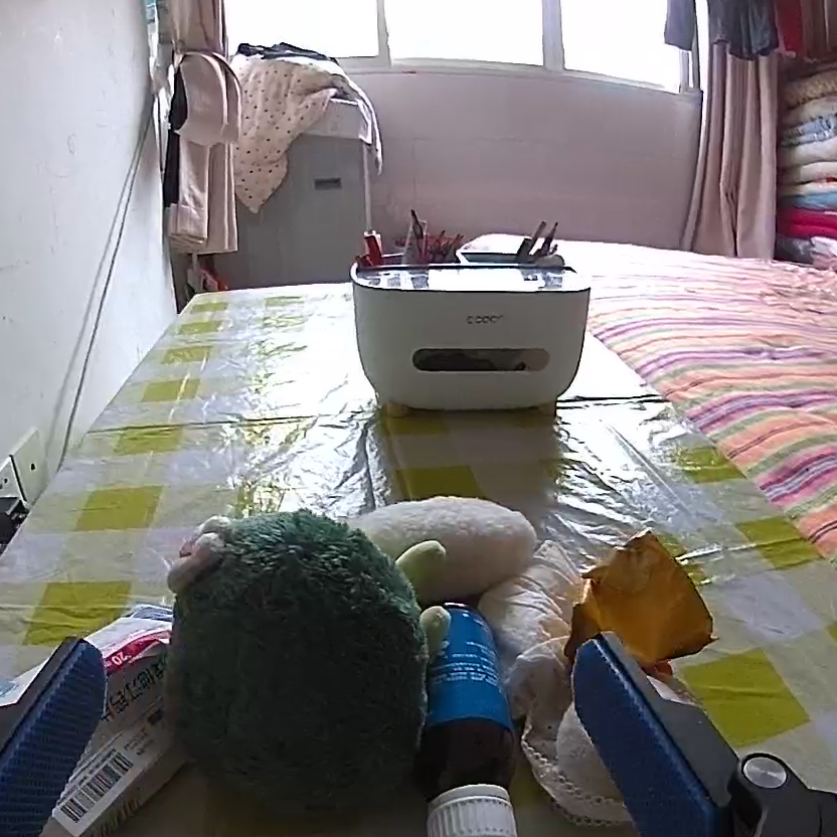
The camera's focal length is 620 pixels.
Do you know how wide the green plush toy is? about 3.5 inches
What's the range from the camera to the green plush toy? about 7.4 inches
